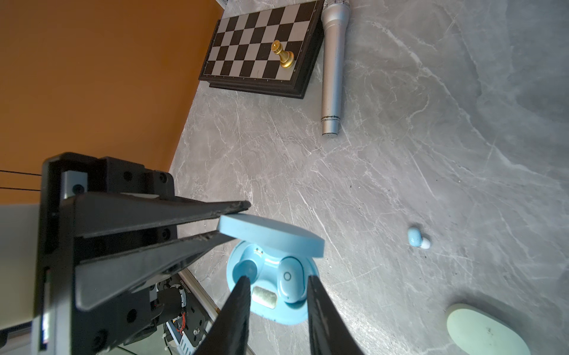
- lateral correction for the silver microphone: right: 9.8 cm
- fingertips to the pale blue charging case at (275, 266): 2.4 cm
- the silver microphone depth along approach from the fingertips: 31.0 cm
